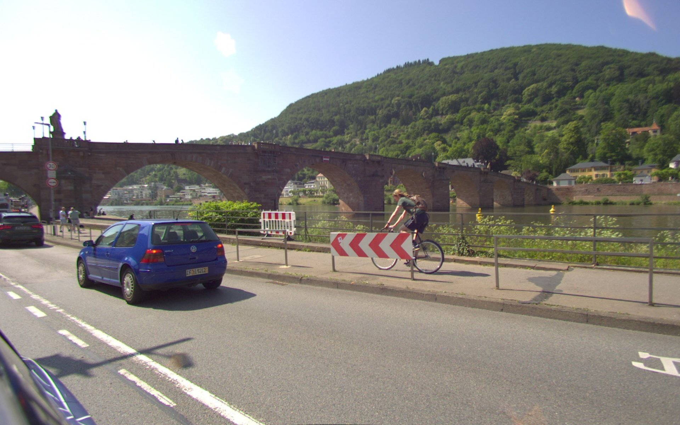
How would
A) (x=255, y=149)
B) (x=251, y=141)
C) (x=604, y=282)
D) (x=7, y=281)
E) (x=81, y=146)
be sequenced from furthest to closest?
1. (x=251, y=141)
2. (x=255, y=149)
3. (x=81, y=146)
4. (x=7, y=281)
5. (x=604, y=282)

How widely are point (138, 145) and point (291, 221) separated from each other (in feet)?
144

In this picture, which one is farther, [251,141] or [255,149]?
[251,141]

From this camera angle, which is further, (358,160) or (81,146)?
(358,160)

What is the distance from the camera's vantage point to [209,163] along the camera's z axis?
2145 inches

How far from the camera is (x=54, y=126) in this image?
50.2 meters

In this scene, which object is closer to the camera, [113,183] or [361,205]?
[113,183]

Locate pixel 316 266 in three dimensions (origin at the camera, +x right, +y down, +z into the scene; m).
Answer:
(-0.42, 1.24, 8.17)

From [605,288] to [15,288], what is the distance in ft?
38.9

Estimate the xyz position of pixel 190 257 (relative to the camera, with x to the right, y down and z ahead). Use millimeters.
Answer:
(-2406, 743, 5870)

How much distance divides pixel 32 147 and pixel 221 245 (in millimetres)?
48519

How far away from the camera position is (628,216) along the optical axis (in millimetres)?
6963

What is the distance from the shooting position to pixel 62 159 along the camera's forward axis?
4239 cm

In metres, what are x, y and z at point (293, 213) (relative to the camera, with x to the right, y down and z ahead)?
(-1.47, 0.07, 12.50)

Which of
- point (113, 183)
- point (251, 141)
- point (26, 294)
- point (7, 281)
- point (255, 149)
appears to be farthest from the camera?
point (251, 141)

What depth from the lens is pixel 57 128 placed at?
50.3 metres

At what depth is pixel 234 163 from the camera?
2253 inches

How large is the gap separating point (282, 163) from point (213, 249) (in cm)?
5844

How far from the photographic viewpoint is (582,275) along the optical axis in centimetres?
687

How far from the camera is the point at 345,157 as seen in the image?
7406cm

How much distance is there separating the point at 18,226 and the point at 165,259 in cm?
1622

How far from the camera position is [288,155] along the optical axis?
2524 inches

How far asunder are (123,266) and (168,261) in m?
1.12
